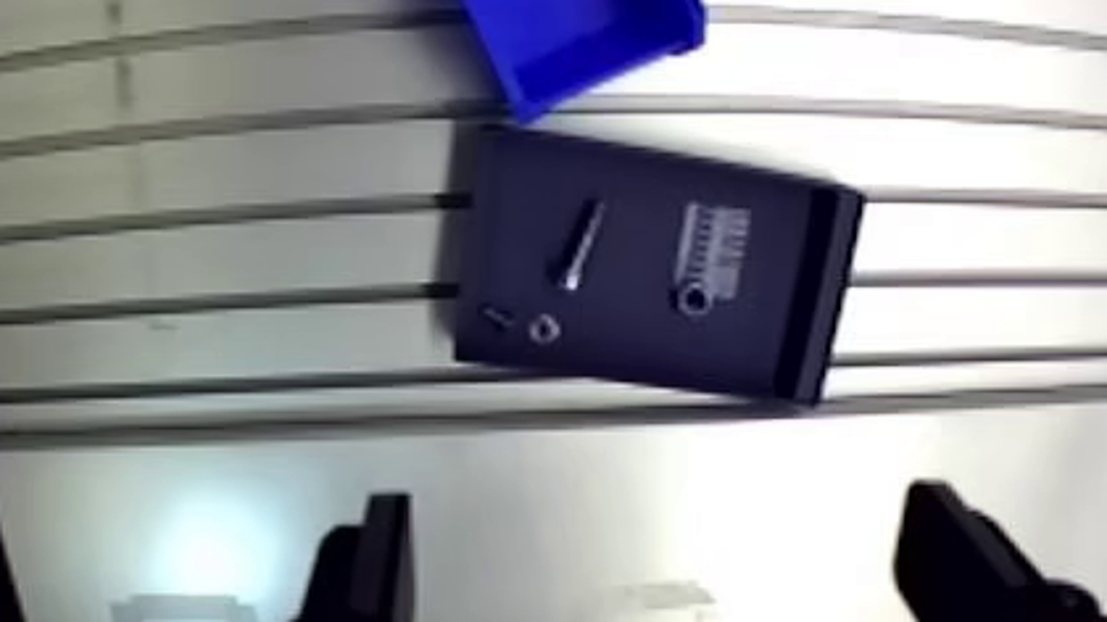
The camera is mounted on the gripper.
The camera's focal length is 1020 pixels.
1. Against the bolt, is the tray at (x=813, y=285) positioned right or left in this shot?
Right.
2. Is the tray at (x=813, y=285) narrower than 0.056 m or not? Write 1 for yes and 0 for no.
0
